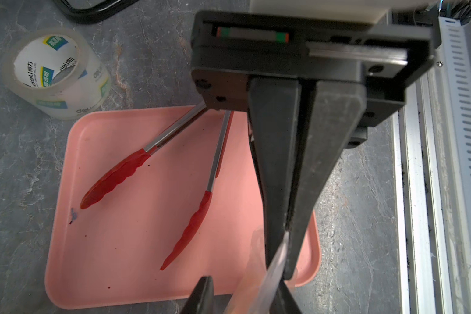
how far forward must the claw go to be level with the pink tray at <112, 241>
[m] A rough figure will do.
0.12 m
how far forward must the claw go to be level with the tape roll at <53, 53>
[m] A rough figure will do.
0.26 m
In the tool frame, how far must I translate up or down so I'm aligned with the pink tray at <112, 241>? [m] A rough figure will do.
down 0.09 m
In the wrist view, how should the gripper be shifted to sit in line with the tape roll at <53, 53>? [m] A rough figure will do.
left 0.26 m, up 0.10 m
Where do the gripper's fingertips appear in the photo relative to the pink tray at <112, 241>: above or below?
below
